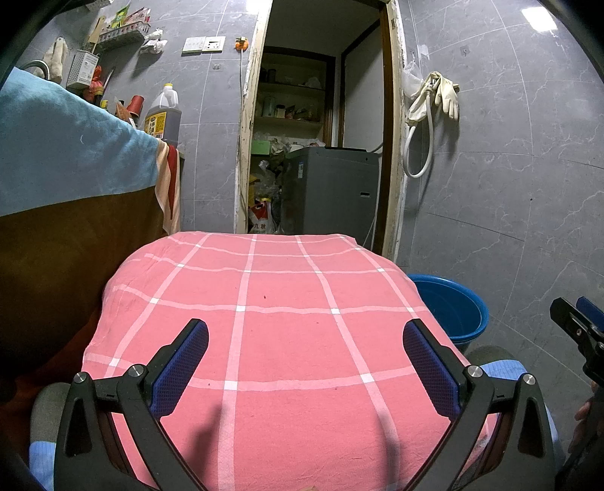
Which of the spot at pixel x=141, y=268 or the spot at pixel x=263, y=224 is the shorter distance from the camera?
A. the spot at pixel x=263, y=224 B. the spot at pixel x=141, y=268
B

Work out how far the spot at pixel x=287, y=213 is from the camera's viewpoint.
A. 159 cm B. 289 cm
A

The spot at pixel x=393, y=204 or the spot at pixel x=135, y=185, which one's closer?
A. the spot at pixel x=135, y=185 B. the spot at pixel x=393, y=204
A

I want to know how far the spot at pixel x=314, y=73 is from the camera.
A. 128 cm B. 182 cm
B

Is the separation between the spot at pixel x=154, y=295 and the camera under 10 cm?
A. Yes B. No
B

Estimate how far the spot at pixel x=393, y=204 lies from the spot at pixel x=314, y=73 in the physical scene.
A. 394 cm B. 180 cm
B

